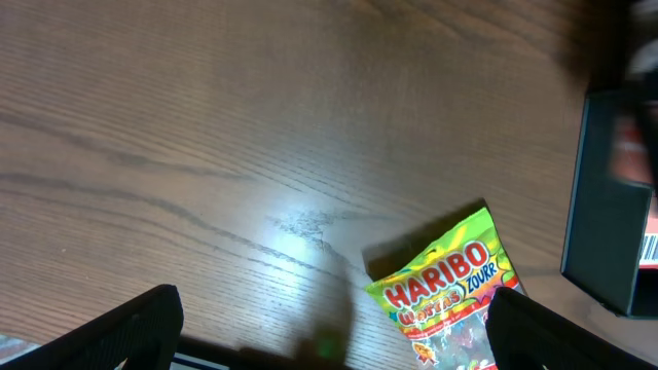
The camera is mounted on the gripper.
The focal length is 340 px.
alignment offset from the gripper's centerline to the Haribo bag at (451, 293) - right 11.8 centimetres and down 16.5 centimetres
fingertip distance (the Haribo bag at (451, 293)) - 26.7 centimetres
